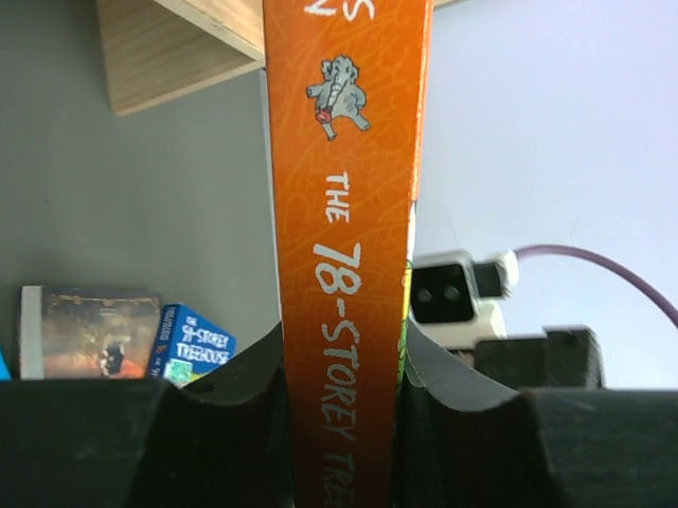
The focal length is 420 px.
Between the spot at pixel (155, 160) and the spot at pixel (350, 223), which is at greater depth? the spot at pixel (155, 160)
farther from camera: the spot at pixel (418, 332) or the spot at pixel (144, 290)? the spot at pixel (144, 290)
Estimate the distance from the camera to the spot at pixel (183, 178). roughly 56.1 cm
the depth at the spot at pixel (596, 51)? roughly 63.0 cm
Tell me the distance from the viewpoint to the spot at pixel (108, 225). roughly 44.8 cm
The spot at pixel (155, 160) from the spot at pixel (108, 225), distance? roughly 11.3 cm
